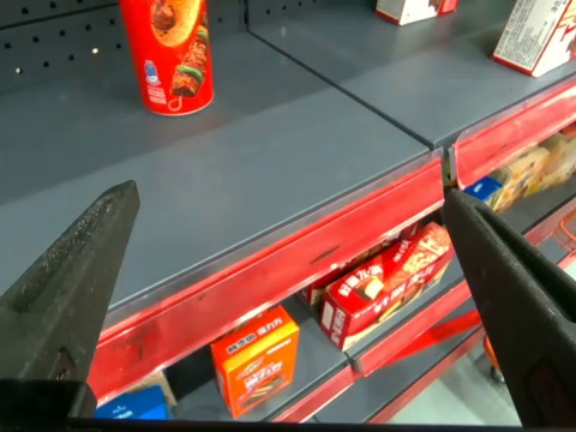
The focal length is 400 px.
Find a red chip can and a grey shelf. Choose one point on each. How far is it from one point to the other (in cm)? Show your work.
Red chip can: pixel (167, 54), depth ~ 31.1 cm
Grey shelf: pixel (271, 156), depth ~ 31.6 cm
Offset in the image plane ~ 11.5 cm
Depth offset = 31.6 - 31.1 = 0.5 cm
Straight-line distance = sqrt(offset in the image plane**2 + depth offset**2) = sqrt(11.5**2 + 0.5**2) = 11.5 cm
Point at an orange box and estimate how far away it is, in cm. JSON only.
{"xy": [258, 359], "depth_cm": 48.3}
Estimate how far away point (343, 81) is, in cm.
39.6
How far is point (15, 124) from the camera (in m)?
0.35
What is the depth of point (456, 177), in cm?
33.6
